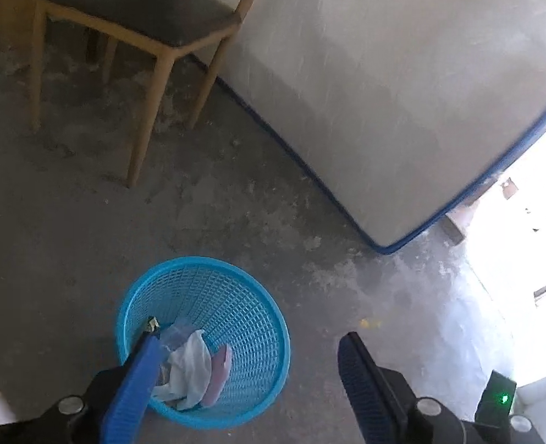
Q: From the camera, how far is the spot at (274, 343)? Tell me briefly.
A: Looking through the camera, the spot at (274, 343) is about 20.0 in away.
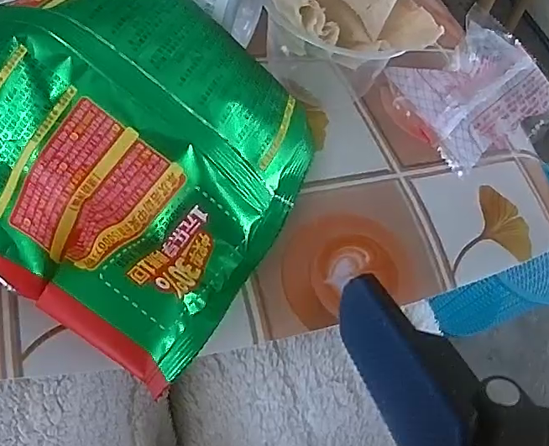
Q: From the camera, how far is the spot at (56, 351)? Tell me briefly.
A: Looking through the camera, the spot at (56, 351) is about 7.2 in away.
